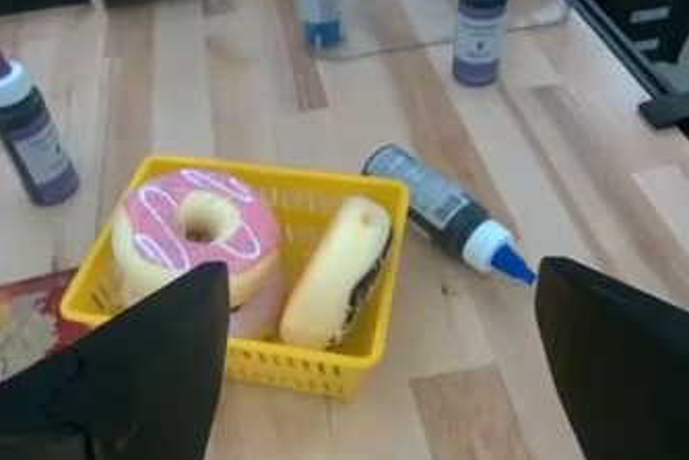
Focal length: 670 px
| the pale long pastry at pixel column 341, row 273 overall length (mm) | 74 |
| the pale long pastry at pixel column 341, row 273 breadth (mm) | 30 |
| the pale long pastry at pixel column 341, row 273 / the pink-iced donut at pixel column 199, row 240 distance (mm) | 88 |
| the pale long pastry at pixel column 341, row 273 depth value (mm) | 298 |
